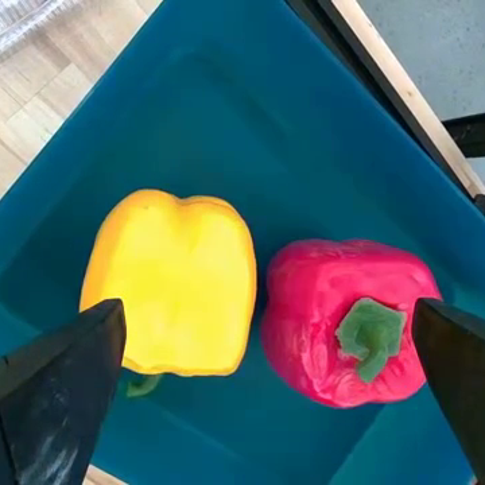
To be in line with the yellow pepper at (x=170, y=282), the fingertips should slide 3.2 cm to the left.
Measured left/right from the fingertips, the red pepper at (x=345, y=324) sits 3.8 cm to the right.
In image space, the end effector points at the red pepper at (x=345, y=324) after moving down.
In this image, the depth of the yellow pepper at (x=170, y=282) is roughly 15.9 cm.
